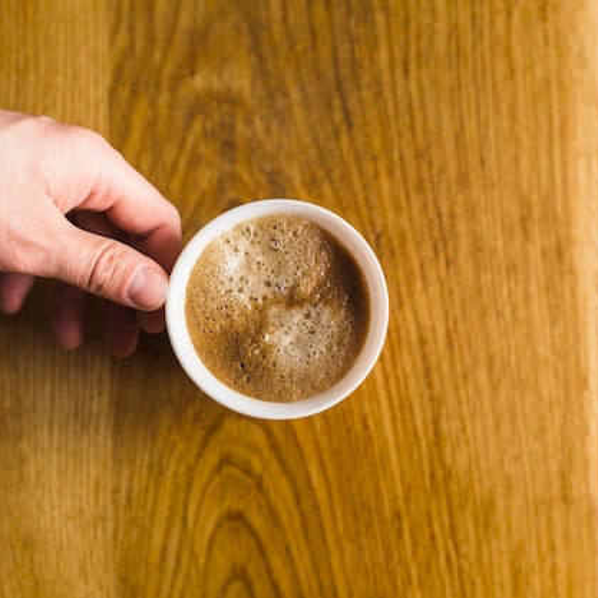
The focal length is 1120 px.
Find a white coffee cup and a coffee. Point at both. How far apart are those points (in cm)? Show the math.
White coffee cup: at (248, 400), depth: about 41.3 cm
Coffee: at (277, 309), depth: about 41.8 cm
Gap in the image plane: about 3.6 cm
Depth gap = 41.8 - 41.3 = 0.5 cm
Straight-line distance = sqrt(gap in the image plane^2 + depth gap^2) = sqrt(3.6^2 + 0.5^2) = 3.6 cm
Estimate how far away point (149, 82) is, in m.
0.459
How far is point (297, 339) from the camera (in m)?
0.417
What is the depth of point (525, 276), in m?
0.454
